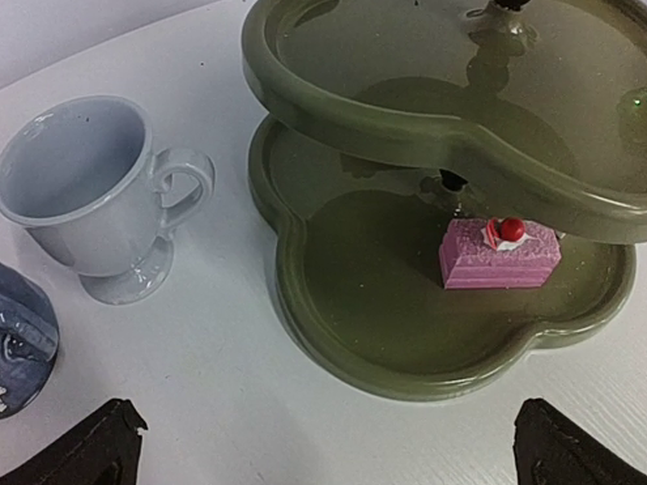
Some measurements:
[request] What's the fingertip-to-target distance if the target is the top tier?
[reply] Approx. 7.6 inches.
[request] What's the fingertip-to-target distance if the target is the pink cake?
[reply] Approx. 6.5 inches.
[request] What's the fingertip-to-target distance if the target is the white cup?
[reply] Approx. 8.3 inches.
